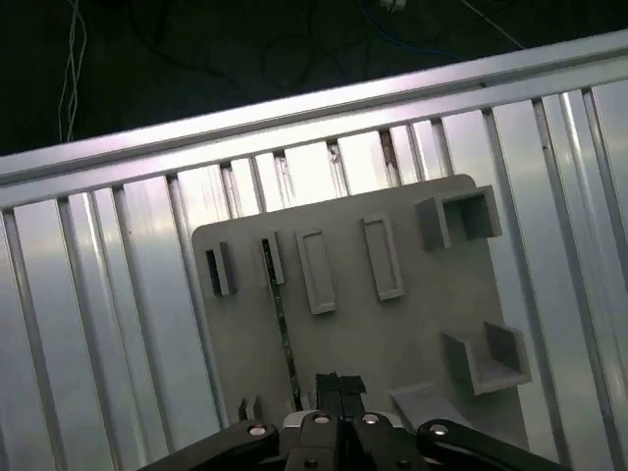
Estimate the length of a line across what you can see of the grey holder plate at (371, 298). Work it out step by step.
Real size ~ 20.7 cm
Edges: (212, 343), (499, 307)
Apparent size = sqrt((499 - 212)**2 + (343 - 307)**2) = 289 px
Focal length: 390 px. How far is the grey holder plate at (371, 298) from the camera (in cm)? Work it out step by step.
Distance from the camera = focal length * real size / apparent size = 390 * 20.7 / 289 = 27.9 cm
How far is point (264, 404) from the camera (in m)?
0.273
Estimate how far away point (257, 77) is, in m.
1.118
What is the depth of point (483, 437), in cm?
10.8
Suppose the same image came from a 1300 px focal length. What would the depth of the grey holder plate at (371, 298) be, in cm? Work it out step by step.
Distance from the camera = focal length * real size / apparent size = 1300 * 20.7 / 289 = 93.1 cm
